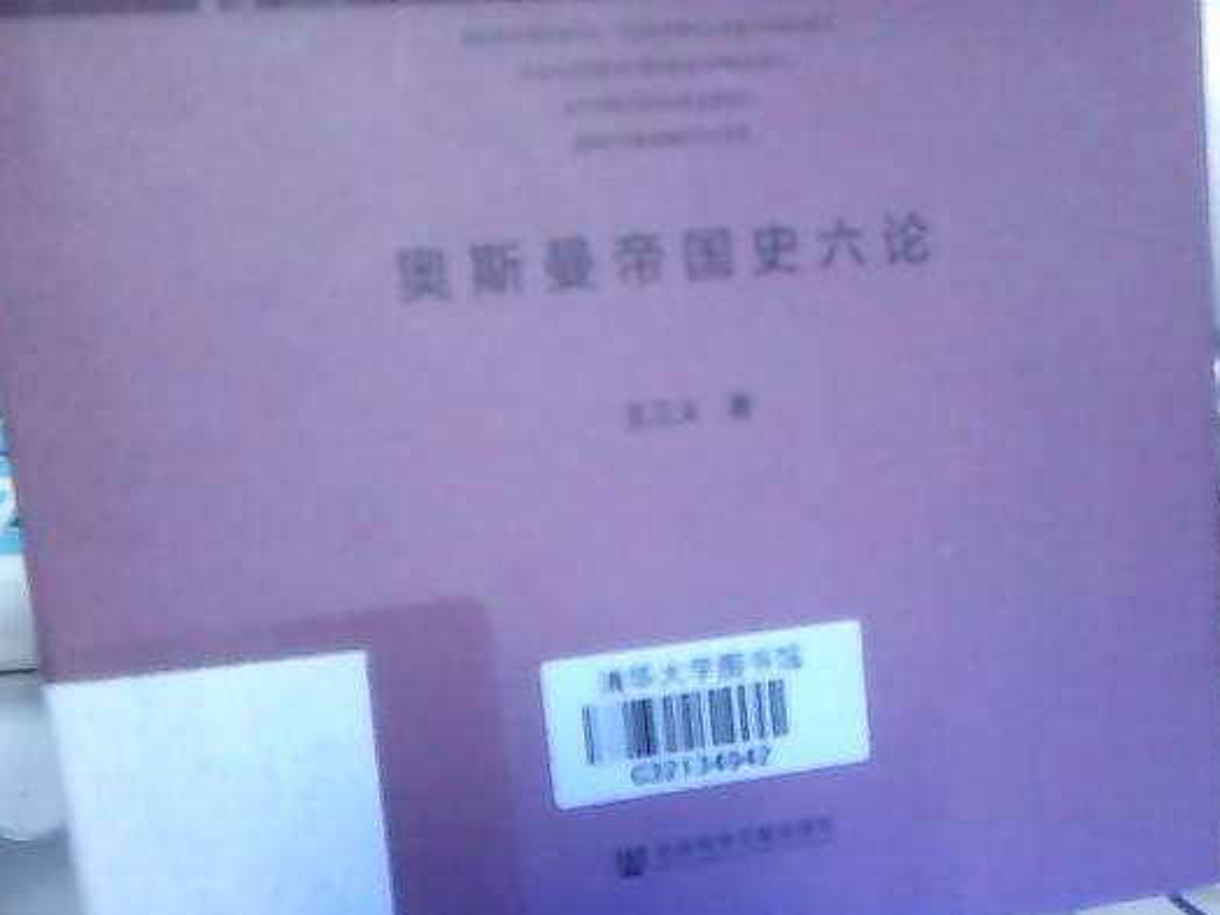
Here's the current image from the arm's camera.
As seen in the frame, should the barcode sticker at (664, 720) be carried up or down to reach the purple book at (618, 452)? Up
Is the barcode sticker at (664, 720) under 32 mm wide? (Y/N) Y
